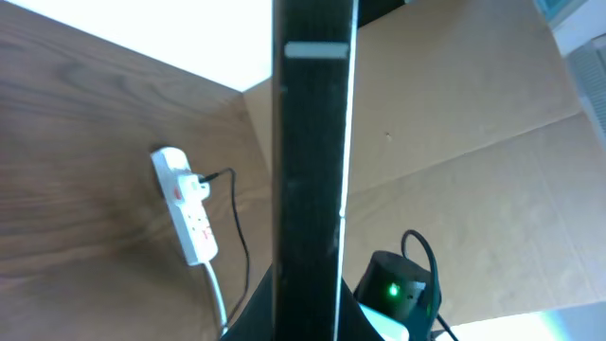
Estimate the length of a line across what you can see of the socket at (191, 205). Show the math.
Real size ≈ 20.3 cm
Endpoints: (171, 147), (210, 259)
Size in the image = √((210 - 171)² + (259 - 147)²) = 119 px
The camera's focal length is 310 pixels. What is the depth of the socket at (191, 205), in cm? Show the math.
Distance from the camera = focal length × real size / size in the image = 310 × 20.3 / 119 = 52.9 cm
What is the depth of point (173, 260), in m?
0.484
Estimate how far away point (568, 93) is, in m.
0.667
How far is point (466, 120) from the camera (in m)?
0.741
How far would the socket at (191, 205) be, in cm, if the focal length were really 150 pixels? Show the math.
Distance from the camera = focal length × real size / size in the image = 150 × 20.3 / 119 = 25.6 cm
